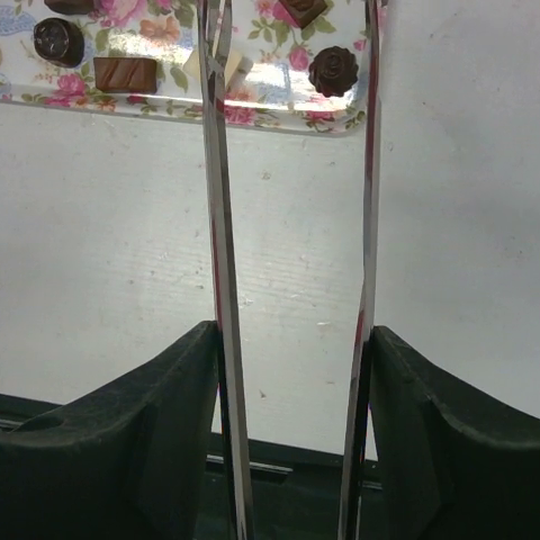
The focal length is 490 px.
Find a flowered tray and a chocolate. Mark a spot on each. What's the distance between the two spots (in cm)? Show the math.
Flowered tray: at (134, 27), depth ≈ 30.1 cm
Chocolate: at (333, 70), depth ≈ 28.3 cm
Difference in the image plane ≈ 12.7 cm
Depth difference = 30.1 − 28.3 = 1.8 cm
Total distance = √(difference in the image plane² + depth difference²) = √(12.7² + 1.8²) = 12.8 cm
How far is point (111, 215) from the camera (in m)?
0.34
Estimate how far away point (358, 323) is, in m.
0.34
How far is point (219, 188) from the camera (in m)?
0.32
